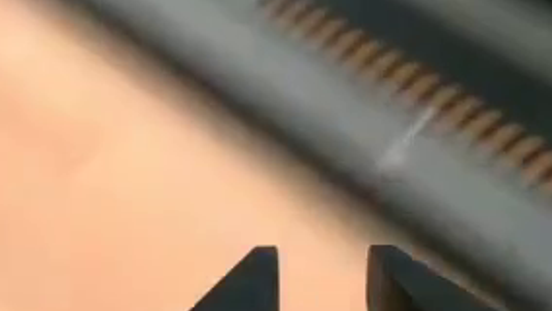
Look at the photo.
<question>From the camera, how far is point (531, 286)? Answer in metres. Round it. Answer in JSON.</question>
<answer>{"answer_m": 0.31}</answer>
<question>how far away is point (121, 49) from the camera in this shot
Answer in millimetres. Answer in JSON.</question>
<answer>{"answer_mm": 394}</answer>
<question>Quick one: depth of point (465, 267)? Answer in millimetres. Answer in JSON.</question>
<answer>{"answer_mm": 318}</answer>
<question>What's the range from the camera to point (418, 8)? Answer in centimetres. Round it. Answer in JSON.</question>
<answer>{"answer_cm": 205}</answer>
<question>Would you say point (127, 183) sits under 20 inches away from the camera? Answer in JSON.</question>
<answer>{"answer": true}</answer>
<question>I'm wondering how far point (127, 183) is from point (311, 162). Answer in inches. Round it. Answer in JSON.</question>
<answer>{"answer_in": 4}</answer>
